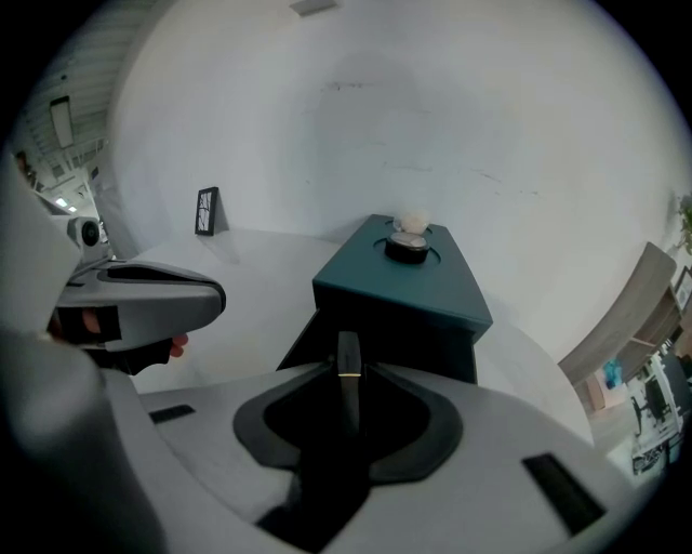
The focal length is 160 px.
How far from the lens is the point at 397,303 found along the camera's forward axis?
116 millimetres

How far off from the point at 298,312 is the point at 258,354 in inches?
2.68

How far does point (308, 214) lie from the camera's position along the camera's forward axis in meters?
0.350

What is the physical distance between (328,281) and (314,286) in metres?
0.013

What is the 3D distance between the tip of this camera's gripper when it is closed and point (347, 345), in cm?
1.6

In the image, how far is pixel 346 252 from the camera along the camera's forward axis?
0.567ft

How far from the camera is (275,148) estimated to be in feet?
0.917

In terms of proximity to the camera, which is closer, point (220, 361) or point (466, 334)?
point (466, 334)

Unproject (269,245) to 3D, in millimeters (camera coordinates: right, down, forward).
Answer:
(-177, -86, 345)

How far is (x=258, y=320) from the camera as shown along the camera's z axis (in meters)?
0.182

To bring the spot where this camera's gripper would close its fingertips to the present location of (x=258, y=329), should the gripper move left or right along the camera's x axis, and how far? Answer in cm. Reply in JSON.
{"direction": "left", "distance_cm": 9.6}

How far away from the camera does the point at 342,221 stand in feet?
1.100

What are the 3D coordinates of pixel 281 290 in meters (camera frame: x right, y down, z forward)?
(-0.096, 0.011, 0.227)

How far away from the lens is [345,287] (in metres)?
0.127

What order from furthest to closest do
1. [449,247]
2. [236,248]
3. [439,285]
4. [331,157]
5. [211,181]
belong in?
[211,181] → [236,248] → [331,157] → [449,247] → [439,285]

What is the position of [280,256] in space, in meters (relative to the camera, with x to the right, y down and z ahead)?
(-0.131, -0.051, 0.303)

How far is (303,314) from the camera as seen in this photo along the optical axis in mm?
194

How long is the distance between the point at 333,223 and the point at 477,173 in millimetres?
294

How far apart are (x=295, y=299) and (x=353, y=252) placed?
4.02 inches

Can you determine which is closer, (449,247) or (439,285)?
(439,285)

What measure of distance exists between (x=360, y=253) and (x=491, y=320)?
0.134m

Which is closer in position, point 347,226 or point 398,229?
point 398,229

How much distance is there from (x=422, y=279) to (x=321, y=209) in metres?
0.280

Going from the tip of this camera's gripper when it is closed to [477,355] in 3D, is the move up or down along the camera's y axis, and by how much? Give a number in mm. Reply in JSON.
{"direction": "down", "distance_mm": 31}

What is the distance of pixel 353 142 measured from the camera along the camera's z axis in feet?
0.787

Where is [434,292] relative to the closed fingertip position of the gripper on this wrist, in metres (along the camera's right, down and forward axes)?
(0.077, -0.045, 0.017)

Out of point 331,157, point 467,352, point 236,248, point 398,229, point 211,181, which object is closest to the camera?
point 467,352
